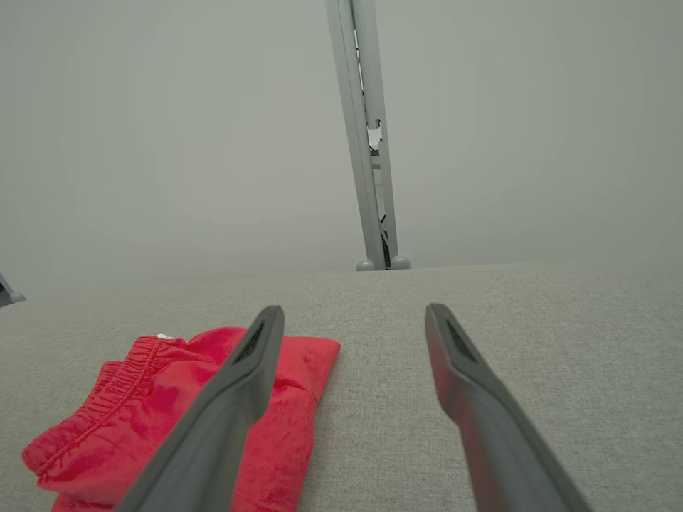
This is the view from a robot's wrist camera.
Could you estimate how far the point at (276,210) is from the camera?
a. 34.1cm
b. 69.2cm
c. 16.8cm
b
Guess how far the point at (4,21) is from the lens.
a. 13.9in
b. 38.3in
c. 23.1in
c
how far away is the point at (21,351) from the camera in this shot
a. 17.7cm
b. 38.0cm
b
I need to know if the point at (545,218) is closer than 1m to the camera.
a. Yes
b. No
a
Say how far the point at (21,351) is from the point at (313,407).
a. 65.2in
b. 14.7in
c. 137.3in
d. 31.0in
b
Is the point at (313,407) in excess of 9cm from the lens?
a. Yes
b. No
a
